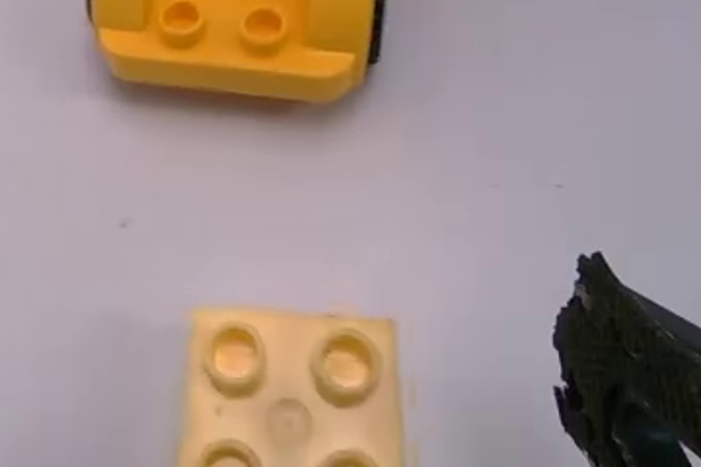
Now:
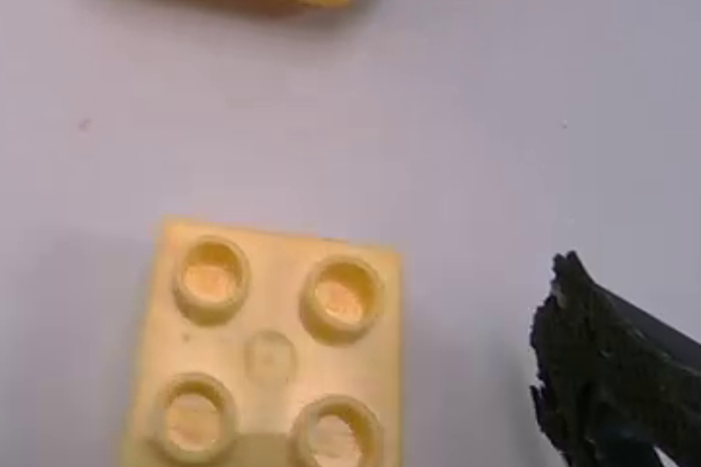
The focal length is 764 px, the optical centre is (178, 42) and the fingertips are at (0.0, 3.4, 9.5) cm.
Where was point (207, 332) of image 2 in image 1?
[235, 404]
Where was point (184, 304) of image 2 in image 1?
[214, 381]
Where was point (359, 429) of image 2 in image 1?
out of view
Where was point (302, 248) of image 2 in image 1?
[309, 325]
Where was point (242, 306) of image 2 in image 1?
[262, 379]
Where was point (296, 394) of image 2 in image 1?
[313, 452]
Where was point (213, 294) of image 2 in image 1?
[236, 371]
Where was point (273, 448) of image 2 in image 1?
out of view
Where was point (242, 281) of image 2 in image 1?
[260, 357]
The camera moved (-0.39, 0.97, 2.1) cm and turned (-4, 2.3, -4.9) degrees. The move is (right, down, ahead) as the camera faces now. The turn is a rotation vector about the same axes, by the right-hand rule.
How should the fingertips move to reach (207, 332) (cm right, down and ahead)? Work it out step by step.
In image 1: (235, 404)
Lens distortion: small
Without the rotation = (235, 404) rotated by (4, -2.3, 4.9) degrees = (175, 342)
Parallax in x = 175 - 207 = -32 px
Pixels from centre = 175 - 178 = -3 px
Depth = (focal length * move right - pixels from centre * move ahead) / parallax = (764 * (-0.39) - (-3) * 2.1) / (-32) = (-297.96 - (-6.3)) / (-32) = -291.66 / (-32) = 9.1 cm
Right of the camera = (x - centre x) * depth / focal length = (207 - 178) * 9.1 / 764 = 0.3 cm
Down from the camera = (y - centre y) * depth / focal length = (332 - 42) * 9.1 / 764 = 3.5 cm
Offset = (right, down, depth) - fingertips = (0.3, 3.5, 9.1) - (0.0, 3.4, 9.5) = (0.3, 0.1, -0.4) cm
Would closing now pinch that exact spot? yes
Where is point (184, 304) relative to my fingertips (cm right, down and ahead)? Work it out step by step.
In image 1: (214, 381)
Lens distortion: small
Without the rotation = (214, 381) rotated by (4, -2.3, 4.9) degrees = (157, 319)
Parallax in x = 157 - 184 = -27 px
Pixels from centre = 157 - 178 = -21 px
Depth = (focal length * move right - pixels from centre * move ahead) / parallax = (764 * (-0.39) - (-21) * 2.1) / (-27) = (-297.96 - (-44.1)) / (-27) = -253.86 / (-27) = 9.4 cm
Right of the camera = (x - centre x) * depth / focal length = (184 - 178) * 9.4 / 764 = 0.1 cm
Down from the camera = (y - centre y) * depth / focal length = (304 - 42) * 9.4 / 764 = 3.2 cm
Offset = (right, down, depth) - fingertips = (0.1, 3.2, 9.4) - (0.0, 3.4, 9.5) = (0.1, -0.2, -0.1) cm
Would closing now pinch that exact spot? yes
